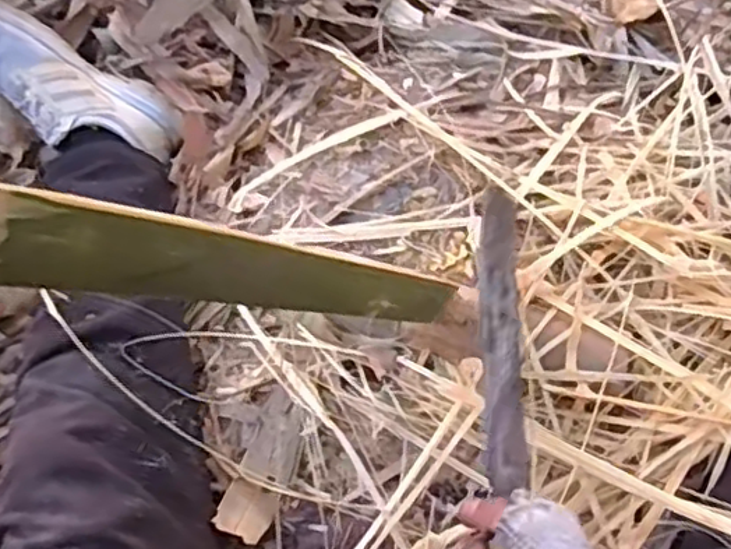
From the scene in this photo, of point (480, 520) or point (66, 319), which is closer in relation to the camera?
point (480, 520)

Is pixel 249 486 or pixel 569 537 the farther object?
pixel 249 486

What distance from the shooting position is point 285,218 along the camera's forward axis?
818 mm

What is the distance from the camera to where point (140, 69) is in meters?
0.96

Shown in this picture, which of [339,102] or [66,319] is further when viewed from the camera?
[339,102]

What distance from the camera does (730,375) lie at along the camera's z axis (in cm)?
68.0

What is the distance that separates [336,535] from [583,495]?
213 mm

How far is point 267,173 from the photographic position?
85.9 cm

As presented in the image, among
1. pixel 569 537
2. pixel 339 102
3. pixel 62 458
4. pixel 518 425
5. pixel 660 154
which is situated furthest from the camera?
pixel 339 102

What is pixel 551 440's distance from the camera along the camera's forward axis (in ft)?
2.16

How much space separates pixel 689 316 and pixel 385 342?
0.29m

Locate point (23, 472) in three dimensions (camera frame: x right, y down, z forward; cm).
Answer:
(-24.4, 14.4, 60.2)

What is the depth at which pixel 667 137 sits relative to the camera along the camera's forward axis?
0.80 m

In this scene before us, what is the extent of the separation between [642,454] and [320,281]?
332mm

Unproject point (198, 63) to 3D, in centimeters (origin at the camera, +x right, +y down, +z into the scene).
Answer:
(-19.1, -24.5, 97.9)

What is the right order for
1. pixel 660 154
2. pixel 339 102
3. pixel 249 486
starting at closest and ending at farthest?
pixel 249 486 < pixel 660 154 < pixel 339 102

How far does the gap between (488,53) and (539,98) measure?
9.0 cm

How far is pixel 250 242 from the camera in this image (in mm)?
438

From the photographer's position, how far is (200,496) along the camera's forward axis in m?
0.66

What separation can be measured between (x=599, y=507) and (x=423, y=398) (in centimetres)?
18.0

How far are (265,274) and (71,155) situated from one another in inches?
18.89

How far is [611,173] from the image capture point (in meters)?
0.79

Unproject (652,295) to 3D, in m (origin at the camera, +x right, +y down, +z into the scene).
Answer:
(0.281, 0.020, 0.751)
